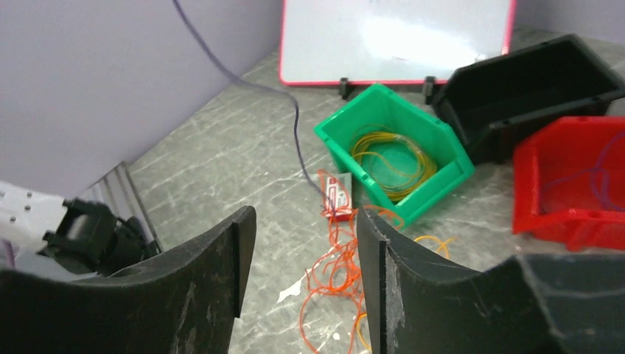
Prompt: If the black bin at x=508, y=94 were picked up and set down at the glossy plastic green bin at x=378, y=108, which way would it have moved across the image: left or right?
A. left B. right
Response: A.

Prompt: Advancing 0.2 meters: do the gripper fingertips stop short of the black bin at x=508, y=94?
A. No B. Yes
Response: B.

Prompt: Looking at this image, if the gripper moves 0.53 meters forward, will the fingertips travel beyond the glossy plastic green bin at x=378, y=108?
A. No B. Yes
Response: B.

